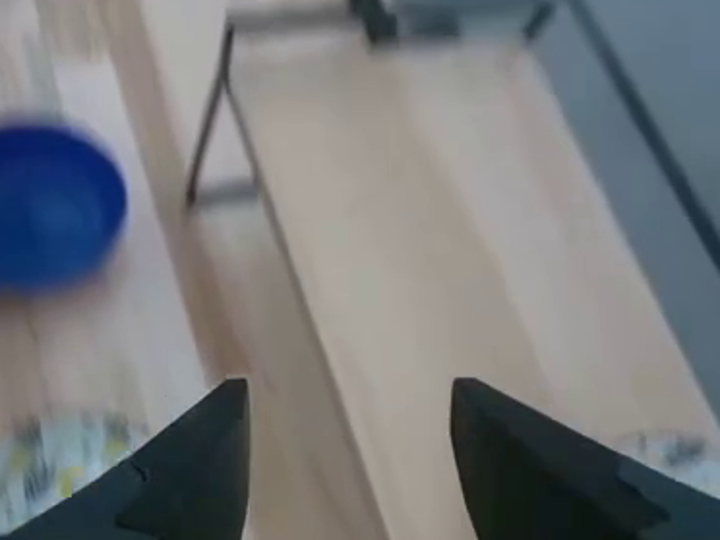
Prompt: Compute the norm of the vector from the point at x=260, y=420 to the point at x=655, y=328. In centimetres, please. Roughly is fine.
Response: 24 centimetres

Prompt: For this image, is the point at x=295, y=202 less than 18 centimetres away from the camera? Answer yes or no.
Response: No

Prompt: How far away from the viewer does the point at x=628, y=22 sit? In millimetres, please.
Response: 2002 millimetres

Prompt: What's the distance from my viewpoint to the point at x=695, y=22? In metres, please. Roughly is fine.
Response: 2.10 metres

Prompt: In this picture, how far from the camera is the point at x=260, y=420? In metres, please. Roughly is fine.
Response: 0.41 metres

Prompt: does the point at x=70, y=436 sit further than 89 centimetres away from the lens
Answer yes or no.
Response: No

